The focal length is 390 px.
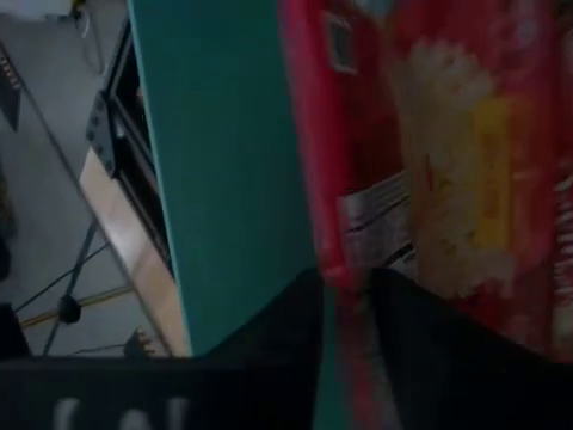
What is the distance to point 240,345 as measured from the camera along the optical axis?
0.06m

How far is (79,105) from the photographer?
224.8 cm

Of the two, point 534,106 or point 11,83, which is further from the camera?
point 11,83

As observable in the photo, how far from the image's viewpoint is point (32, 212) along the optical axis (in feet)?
10.24

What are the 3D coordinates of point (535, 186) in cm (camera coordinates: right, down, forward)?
(9.2, -1.0, 13.5)

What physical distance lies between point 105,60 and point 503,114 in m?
2.18

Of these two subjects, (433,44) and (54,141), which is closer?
(433,44)

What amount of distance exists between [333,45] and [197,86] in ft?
0.22

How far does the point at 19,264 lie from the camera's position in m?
3.61

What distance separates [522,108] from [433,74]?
34 mm

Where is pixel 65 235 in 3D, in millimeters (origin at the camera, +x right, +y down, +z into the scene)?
(-1544, 147, 2824)

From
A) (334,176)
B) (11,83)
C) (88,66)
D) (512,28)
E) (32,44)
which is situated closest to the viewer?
(334,176)

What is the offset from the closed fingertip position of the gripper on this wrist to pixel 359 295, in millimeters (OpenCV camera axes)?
(0, 1, -7)

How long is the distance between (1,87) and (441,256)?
142.08 inches

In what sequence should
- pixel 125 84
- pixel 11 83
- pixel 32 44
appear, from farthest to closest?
1. pixel 11 83
2. pixel 32 44
3. pixel 125 84

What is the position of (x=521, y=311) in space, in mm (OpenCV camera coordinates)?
(85, 35, 133)

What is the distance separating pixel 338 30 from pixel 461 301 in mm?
103

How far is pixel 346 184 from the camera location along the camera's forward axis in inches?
3.91

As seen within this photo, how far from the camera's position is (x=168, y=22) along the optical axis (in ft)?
0.46

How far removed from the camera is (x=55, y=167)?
265.7 cm

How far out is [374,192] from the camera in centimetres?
10.9

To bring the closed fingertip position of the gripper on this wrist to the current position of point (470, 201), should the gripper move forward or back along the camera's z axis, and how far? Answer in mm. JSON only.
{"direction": "forward", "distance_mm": 33}

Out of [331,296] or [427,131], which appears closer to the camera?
[331,296]

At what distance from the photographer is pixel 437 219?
0.464 ft

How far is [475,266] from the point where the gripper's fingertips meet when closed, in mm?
60

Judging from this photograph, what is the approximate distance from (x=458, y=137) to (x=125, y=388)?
139 mm

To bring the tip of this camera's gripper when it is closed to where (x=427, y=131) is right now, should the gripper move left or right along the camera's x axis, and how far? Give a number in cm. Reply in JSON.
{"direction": "right", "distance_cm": 3.4}
